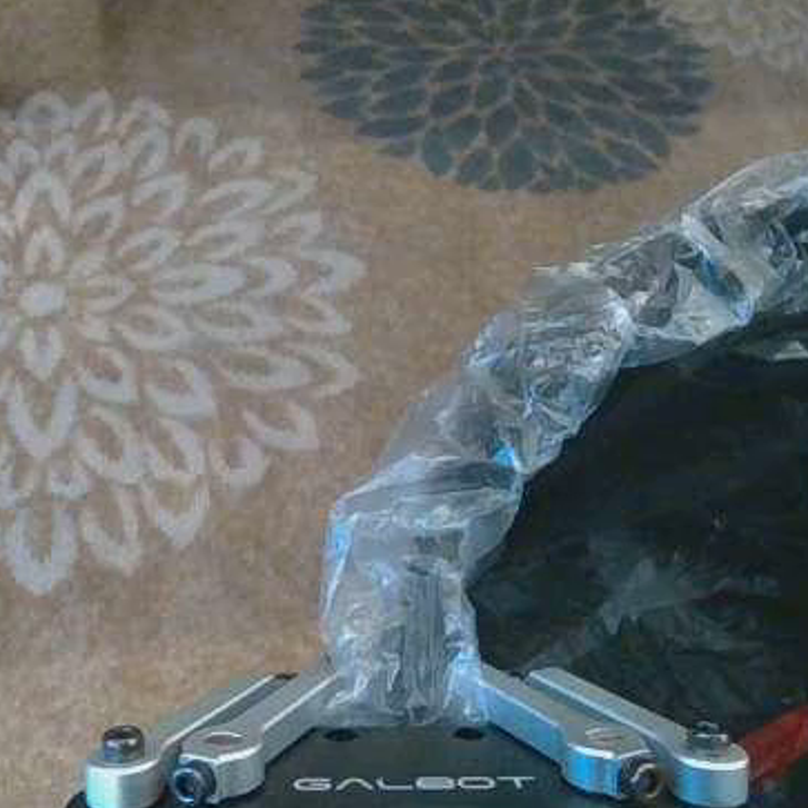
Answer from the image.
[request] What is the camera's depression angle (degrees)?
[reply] 55
